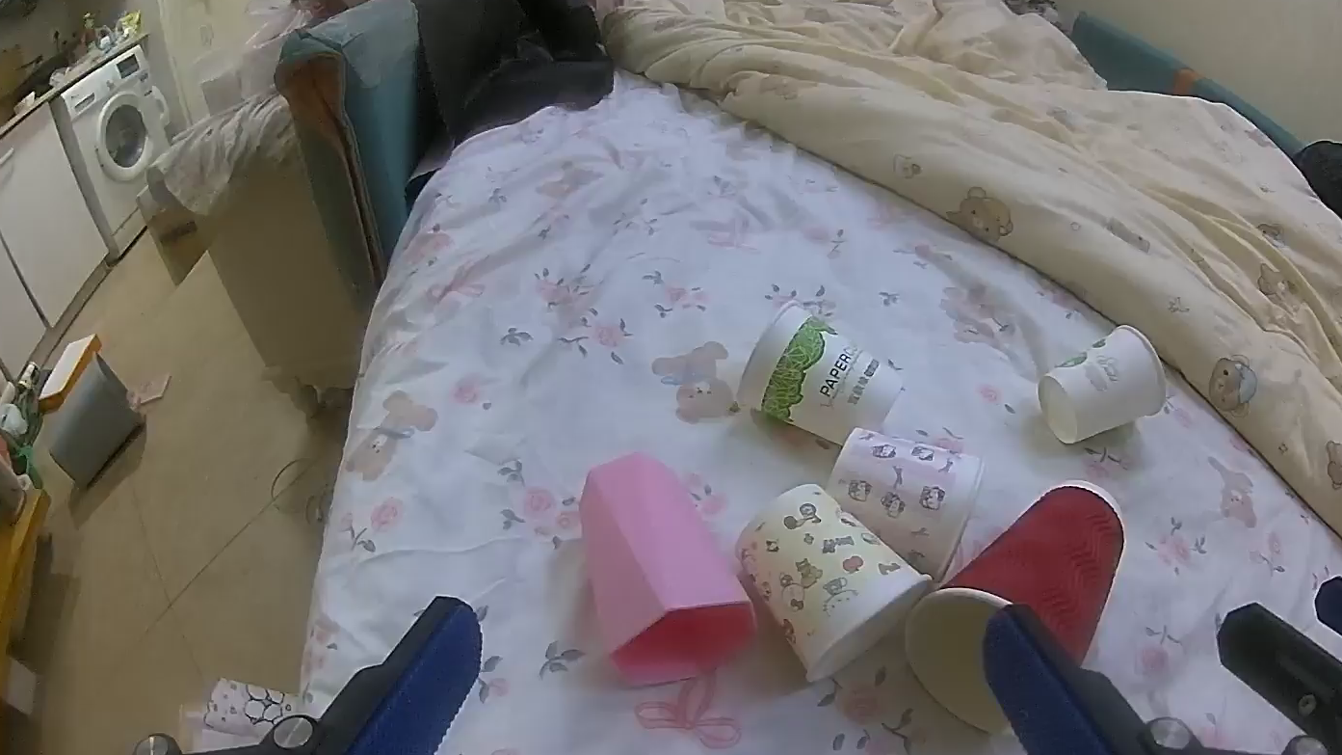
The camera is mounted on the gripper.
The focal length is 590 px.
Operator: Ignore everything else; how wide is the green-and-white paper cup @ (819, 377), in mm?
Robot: 59 mm
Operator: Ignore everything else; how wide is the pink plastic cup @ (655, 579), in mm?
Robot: 58 mm
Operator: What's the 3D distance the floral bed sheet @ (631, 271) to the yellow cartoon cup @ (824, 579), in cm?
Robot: 30.2 cm
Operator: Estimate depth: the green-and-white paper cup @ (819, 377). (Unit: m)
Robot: 0.325 m
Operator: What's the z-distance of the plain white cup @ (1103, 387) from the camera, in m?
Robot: 0.347 m
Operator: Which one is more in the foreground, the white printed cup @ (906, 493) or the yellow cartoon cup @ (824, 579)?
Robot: the yellow cartoon cup
